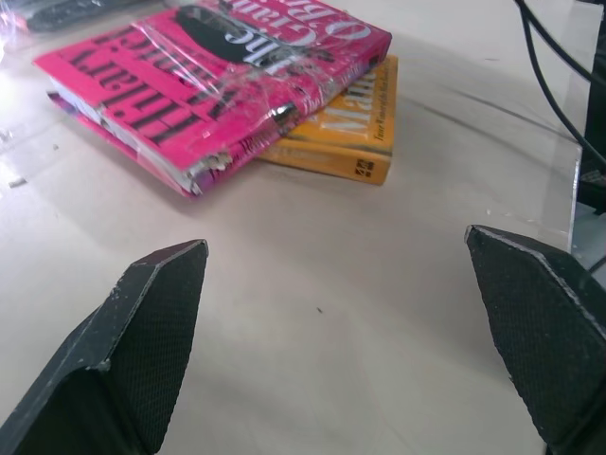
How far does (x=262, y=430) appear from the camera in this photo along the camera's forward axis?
0.443 feet

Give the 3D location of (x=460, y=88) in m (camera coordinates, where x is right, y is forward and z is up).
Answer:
(0.132, 0.310, 0.118)

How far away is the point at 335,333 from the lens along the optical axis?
164mm

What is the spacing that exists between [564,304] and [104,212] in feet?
0.676

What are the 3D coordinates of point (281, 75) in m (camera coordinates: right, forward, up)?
(-0.014, 0.235, 0.098)

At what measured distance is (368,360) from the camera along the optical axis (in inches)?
6.14

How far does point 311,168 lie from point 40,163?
0.535 ft

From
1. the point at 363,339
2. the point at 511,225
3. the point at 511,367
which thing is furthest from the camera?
the point at 511,225

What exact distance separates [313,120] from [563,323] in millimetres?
192

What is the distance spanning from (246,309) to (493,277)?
0.110 metres

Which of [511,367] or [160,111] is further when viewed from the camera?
[160,111]

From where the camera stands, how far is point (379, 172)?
22.3 cm

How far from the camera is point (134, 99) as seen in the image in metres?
0.213

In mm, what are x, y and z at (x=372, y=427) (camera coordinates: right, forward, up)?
(26, 140, -75)

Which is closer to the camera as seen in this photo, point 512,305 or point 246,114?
point 512,305

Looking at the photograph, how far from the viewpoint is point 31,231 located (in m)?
0.187

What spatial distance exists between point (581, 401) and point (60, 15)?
0.421 metres

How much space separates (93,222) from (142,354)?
15.7cm

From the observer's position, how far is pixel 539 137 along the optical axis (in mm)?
283

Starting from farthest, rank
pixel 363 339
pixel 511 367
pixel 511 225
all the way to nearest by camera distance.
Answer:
1. pixel 511 225
2. pixel 363 339
3. pixel 511 367

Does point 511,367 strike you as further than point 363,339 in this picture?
No

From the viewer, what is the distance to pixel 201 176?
0.615ft

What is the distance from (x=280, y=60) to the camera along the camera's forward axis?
0.247m
